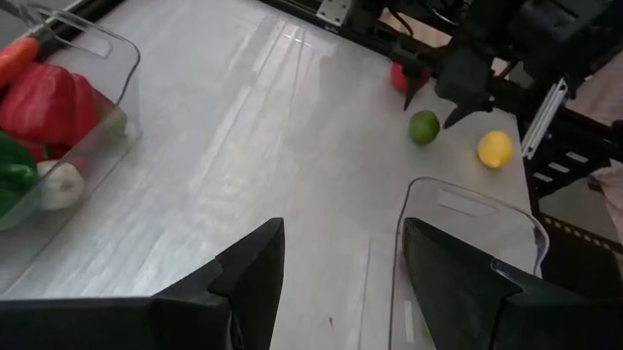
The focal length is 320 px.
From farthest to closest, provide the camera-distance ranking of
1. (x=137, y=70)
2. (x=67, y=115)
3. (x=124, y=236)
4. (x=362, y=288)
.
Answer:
(x=137, y=70)
(x=362, y=288)
(x=124, y=236)
(x=67, y=115)

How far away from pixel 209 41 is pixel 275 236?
0.491 meters

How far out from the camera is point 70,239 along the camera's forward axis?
30.9cm

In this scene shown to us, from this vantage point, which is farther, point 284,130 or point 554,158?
point 554,158

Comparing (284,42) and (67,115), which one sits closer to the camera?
(67,115)

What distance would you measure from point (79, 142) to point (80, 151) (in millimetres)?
11

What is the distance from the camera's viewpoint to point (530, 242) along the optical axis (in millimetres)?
474

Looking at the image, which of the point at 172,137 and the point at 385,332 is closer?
the point at 385,332

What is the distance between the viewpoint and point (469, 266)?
69 mm

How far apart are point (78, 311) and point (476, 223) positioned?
50.7 centimetres

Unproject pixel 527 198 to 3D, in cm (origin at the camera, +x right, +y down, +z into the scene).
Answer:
(35.9, 3.9, 52.1)

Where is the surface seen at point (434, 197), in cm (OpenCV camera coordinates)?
(18.0, 3.3, 46.5)

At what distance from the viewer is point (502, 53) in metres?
0.365

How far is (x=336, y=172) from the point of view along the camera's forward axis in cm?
44.0

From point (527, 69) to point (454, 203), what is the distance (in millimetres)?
206

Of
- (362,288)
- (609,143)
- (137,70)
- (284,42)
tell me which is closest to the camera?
(362,288)

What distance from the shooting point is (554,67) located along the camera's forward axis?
0.317m

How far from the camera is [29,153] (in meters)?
0.264

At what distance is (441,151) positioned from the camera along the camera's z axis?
0.519 m

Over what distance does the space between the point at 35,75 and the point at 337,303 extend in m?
0.367

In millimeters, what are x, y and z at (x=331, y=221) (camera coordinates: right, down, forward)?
(25, 58, 398)

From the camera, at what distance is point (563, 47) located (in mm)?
300

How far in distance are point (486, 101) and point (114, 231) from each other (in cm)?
44.0
